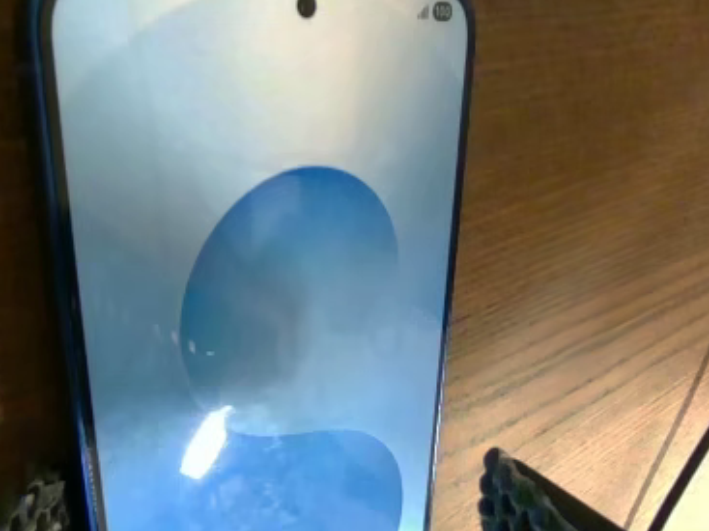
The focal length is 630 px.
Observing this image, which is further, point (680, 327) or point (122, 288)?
point (680, 327)

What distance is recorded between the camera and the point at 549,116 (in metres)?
0.147

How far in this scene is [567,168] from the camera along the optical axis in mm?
157

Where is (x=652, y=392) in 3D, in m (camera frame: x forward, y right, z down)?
(0.223, 0.100, 0.043)

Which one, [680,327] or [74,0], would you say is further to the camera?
[680,327]

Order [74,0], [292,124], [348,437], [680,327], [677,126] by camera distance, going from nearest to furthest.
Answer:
[74,0] < [292,124] < [348,437] < [677,126] < [680,327]

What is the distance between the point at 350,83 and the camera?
97 mm

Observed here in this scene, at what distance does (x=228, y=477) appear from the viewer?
0.101 m

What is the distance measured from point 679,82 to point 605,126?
0.036 metres

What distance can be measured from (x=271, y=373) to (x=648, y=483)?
198 mm

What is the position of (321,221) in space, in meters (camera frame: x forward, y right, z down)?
(0.100, -0.005, -0.007)

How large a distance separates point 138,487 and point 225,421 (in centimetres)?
1.6

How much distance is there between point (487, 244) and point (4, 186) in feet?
0.332

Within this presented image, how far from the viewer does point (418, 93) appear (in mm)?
106

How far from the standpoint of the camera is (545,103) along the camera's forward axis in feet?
0.476

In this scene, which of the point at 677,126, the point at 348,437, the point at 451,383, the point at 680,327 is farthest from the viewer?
the point at 680,327

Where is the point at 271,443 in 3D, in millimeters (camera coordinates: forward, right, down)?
(105, -14, 30)

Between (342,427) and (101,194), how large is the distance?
6.2cm

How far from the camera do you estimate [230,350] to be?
95 millimetres

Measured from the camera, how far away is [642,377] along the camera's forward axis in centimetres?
21.5

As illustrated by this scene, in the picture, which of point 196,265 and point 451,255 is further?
point 451,255

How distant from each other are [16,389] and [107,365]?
1.5 cm

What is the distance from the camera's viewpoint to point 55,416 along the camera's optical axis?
3.49 inches
